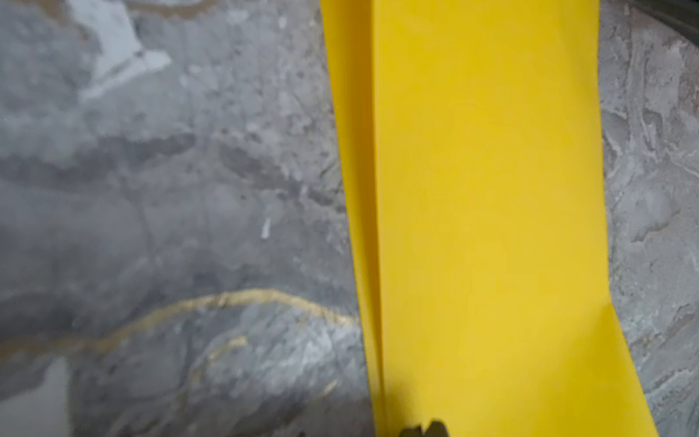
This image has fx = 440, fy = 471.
Q: Which one is farther, camera-wise: the surface at (593, 207) or the surface at (684, 306)? Reply in plain English.
A: Between the surface at (593, 207) and the surface at (684, 306), the one lying at greater depth is the surface at (684, 306).
Q: Compared with the surface at (463, 323), is the surface at (177, 141) farther from the camera? Return a boolean.
A: false
Q: What's the distance from my viewpoint to the surface at (578, 113) in mm? Reply in plain English.
A: The camera's distance to the surface at (578, 113) comes out to 131 mm.
Q: How much farther than the surface at (10, 33) is the surface at (488, 246) from the camera in mm? Reply in plain English.
A: The extra depth of the surface at (488, 246) over the surface at (10, 33) is 51 mm.
Q: dist the surface at (463, 323) to the surface at (177, 141) in mm? Reply in plain English.
A: The estimated distance from the surface at (177, 141) to the surface at (463, 323) is 73 mm.
Q: distance the surface at (593, 207) and the surface at (10, 33)
Report lengths in mm. Reply in plain English.
A: The real-world distance between the surface at (593, 207) and the surface at (10, 33) is approximately 149 mm.
